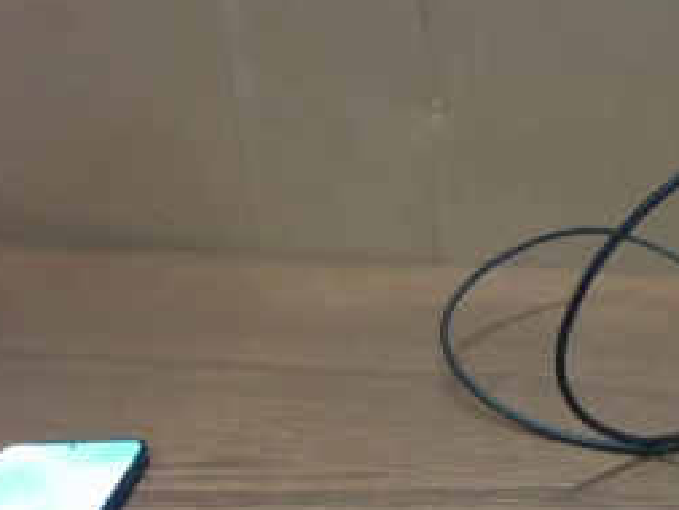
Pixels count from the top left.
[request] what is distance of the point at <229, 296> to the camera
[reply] 0.642 m
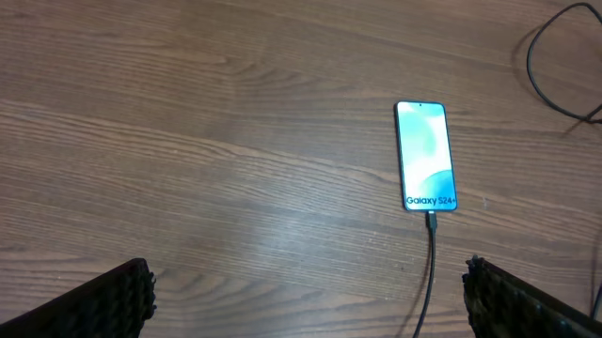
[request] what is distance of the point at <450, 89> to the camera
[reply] 0.466 m
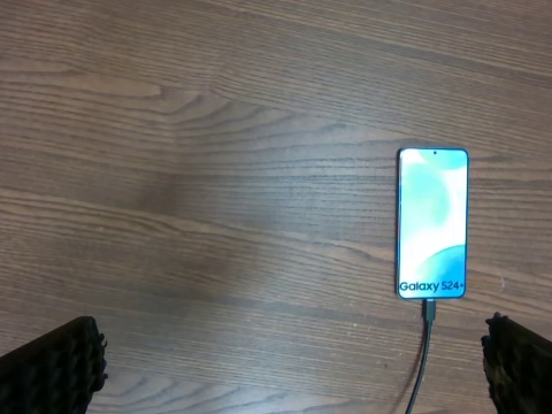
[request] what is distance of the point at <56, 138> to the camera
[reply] 0.358 m
